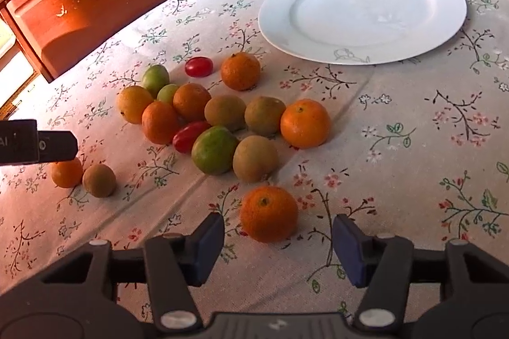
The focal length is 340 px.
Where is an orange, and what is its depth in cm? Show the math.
Position in the image: (267, 213)
Edges: (239, 214), (297, 214)
Size in pixels = 297 − 239 = 58 px
Physical size ≈ 3.1 cm
Distance = focal length × physical size / size in pixels = 340 × 3.1 / 58 = 18.2 cm
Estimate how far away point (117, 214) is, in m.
0.22
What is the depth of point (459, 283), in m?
0.06
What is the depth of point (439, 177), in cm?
18.5
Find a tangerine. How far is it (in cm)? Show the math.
Position in the image: (240, 69)
Edges: (220, 71), (260, 71)
Size in pixels = 260 − 220 = 40 px
Physical size ≈ 3.3 cm
Distance = focal length × physical size / size in pixels = 340 × 3.3 / 40 = 28.1 cm
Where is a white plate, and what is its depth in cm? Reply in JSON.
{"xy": [348, 11], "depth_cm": 30.9}
